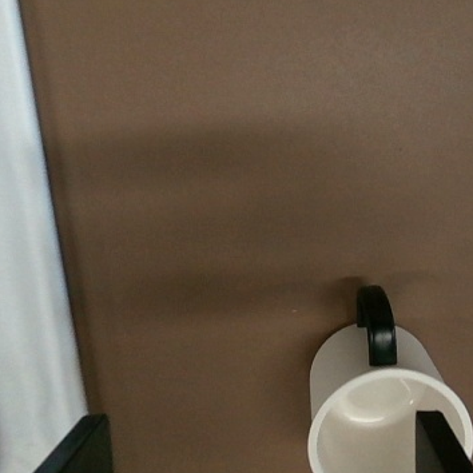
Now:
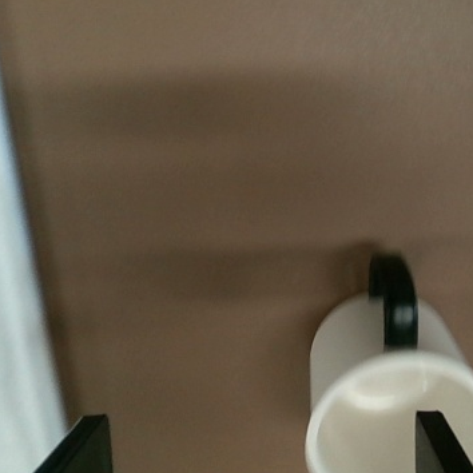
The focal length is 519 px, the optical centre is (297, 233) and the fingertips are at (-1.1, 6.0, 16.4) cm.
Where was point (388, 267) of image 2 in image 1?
[369, 294]
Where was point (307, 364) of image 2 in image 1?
[308, 386]
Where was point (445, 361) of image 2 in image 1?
[424, 377]
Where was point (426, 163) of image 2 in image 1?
[401, 207]
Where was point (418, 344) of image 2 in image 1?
[398, 361]
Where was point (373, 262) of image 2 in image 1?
[358, 292]
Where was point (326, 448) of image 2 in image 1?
[325, 453]
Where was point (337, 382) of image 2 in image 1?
[332, 395]
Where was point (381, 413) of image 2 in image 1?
[371, 422]
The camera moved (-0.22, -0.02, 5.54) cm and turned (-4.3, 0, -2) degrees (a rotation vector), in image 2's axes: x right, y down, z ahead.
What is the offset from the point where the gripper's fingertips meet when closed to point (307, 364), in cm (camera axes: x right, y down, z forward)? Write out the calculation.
Same point in image 1: (308, 386)
Lens distortion: small
Without the rotation = (308, 386) rotated by (4.3, 0, 2) degrees = (303, 345)
Disparity in y = 345 - 364 = -19 px
Pixels from centre = 345 - 233 = 112 px
Depth = (focal length * move down - pixels from centre * move ahead) / disparity = (519 * (-0.02) - 112 * 5.54) / (-19) = (-10.38 - 620.48) / (-19) = -630.86 / (-19) = 33.2 cm
Right of the camera = (x - centre x) * depth / focal length = (307 - 297) * 33.2 / 519 = 0.6 cm
Down from the camera = (y - centre y) * depth / focal length = (364 - 233) * 33.2 / 519 = 8.4 cm
From the fingertips = (right, down, depth) - fingertips = (0.6, 8.4, 33.2) - (-1.1, 6.0, 16.4) = (1.7, 2.4, 16.8) cm
Between the fingers? no
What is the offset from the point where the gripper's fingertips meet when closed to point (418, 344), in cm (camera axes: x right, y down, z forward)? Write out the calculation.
Same point in image 1: (398, 361)
Lens distortion: small
Without the rotation = (398, 361) rotated by (4.3, 0, 2) degrees = (393, 324)
Disparity in x = 393 - 418 = -25 px
Pixels from centre = 393 - 297 = 96 px
Depth = (focal length * move right - pixels from centre * move ahead) / disparity = (519 * (-0.22) - 96 * 5.54) / (-25) = (-114.18 - 531.84) / (-25) = -646.02 / (-25) = 25.8 cm
Right of the camera = (x - centre x) * depth / focal length = (418 - 297) * 25.8 / 519 = 6.0 cm
Down from the camera = (y - centre y) * depth / focal length = (344 - 233) * 25.8 / 519 = 5.5 cm
From the fingertips = (right, down, depth) - fingertips = (6.0, 5.5, 25.8) - (-1.1, 6.0, 16.4) = (7.1, -0.5, 9.4) cm
Between the fingers? no
